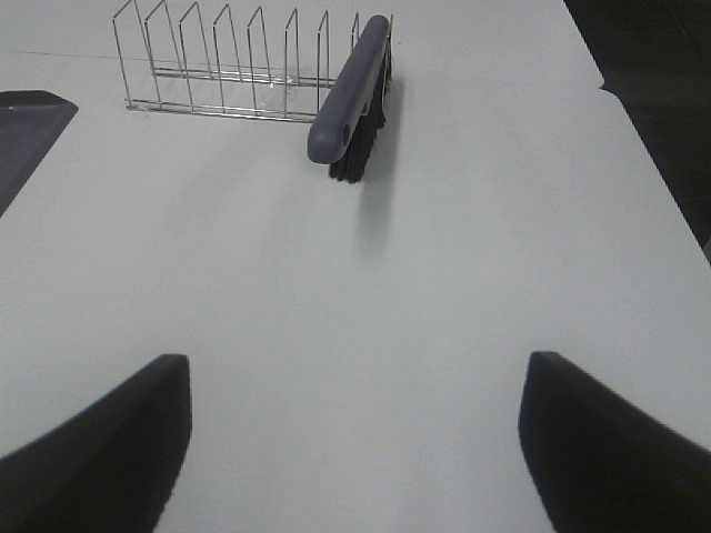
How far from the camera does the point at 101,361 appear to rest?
1.345 ft

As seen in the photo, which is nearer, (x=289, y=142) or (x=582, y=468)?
(x=582, y=468)

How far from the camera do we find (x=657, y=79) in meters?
2.450

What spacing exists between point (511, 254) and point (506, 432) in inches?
6.82

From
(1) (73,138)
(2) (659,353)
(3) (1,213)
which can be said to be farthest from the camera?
(1) (73,138)

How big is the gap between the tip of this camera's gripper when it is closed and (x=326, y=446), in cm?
27.1

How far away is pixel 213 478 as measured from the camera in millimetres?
354

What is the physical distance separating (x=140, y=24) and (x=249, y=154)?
0.299 m

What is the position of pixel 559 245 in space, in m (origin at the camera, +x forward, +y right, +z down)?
(0.513, 0.187, -0.001)

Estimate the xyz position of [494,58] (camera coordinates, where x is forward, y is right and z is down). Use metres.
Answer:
(0.768, 0.191, -0.260)

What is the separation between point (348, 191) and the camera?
1.829 feet

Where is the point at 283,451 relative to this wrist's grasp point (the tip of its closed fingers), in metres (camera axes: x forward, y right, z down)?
(0.248, -0.048, 0.103)

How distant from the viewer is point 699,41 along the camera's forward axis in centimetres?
272.7

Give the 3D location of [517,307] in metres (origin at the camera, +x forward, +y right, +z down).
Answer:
(0.460, 0.133, 0.049)

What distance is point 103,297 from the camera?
0.452 meters

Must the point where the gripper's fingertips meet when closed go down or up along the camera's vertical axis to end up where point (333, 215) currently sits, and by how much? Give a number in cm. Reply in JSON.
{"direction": "up", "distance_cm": 6.1}

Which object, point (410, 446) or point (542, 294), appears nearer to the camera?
point (410, 446)

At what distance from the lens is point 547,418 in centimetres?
10.9

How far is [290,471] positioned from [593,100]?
1.903 feet

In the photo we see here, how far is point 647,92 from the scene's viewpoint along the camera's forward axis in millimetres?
2363

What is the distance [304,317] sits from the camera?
1.461ft

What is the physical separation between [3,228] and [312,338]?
0.304m

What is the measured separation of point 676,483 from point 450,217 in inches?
18.56

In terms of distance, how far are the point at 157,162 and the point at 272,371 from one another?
28.8 centimetres

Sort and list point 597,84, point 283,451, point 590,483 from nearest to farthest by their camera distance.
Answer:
point 590,483, point 283,451, point 597,84

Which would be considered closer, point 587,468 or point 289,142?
point 587,468

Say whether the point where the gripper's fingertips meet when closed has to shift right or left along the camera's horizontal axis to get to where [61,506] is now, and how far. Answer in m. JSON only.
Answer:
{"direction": "left", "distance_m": 0.037}
